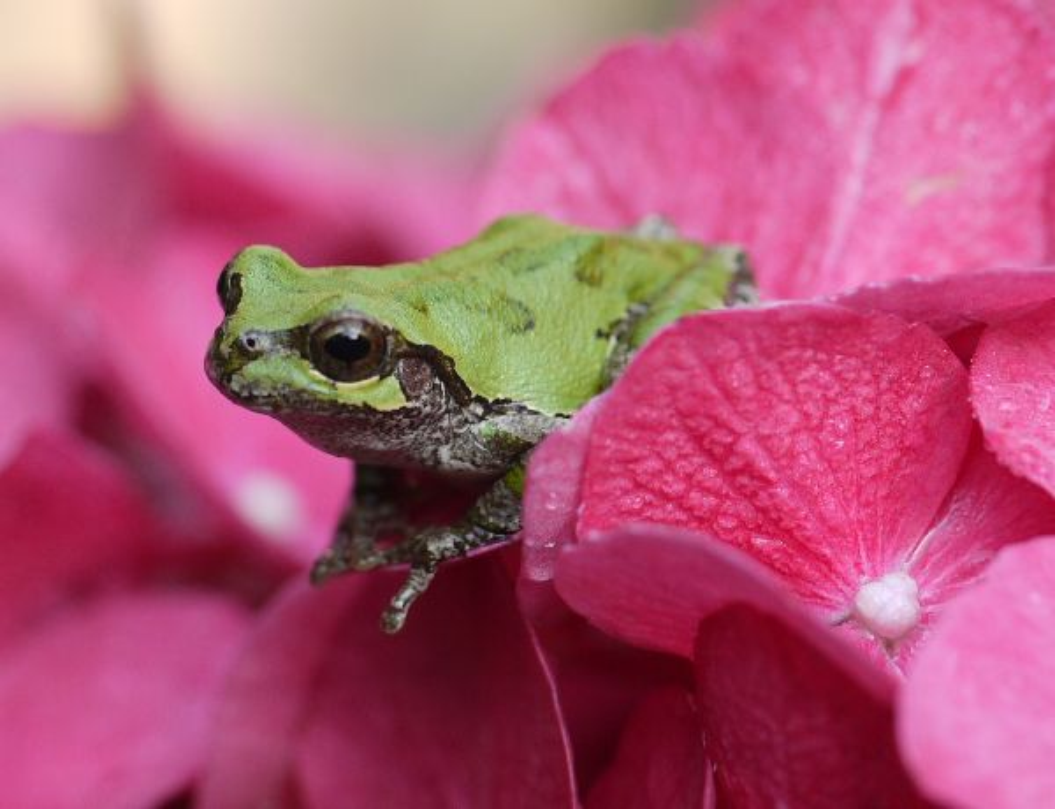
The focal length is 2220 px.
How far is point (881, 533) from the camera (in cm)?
9.7
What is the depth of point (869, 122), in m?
0.118
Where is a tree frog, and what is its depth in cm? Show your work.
Location: (449, 363)
Opposite edges: (243, 405), (744, 262)
Apparent span = √((744 − 243)² + (405 − 262)²) = 521 px
Physical span ≈ 2.6 cm
Distance from the camera = focal length × physical span / apparent span = 2220 × 2.6 / 521 = 11.1 cm
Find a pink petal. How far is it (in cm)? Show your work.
Location: (785, 442)
Opposite edges: (591, 442), (967, 435)
Apparent span = √((967 − 591)² + (442 − 435)²) = 376 px
Physical span ≈ 1.6 cm
Distance from the camera = focal length × physical span / apparent span = 2220 × 1.6 / 376 = 9.4 cm
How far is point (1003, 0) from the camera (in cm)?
11.5
